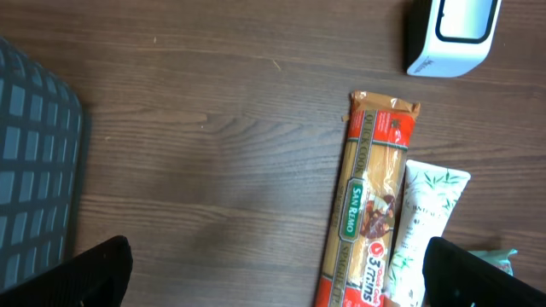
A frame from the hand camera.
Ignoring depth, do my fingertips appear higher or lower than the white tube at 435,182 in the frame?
lower
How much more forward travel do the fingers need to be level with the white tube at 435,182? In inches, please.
roughly 9.3 inches
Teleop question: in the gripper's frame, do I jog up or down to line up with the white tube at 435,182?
down
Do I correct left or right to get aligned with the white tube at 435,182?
right
